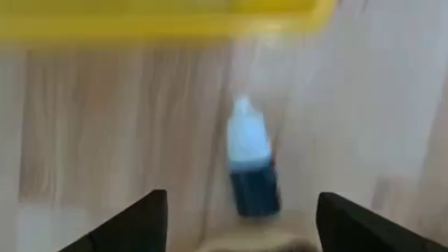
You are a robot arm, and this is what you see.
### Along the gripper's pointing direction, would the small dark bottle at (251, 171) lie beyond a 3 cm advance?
yes

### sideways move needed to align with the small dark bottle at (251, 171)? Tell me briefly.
Should be 0.7 cm right.

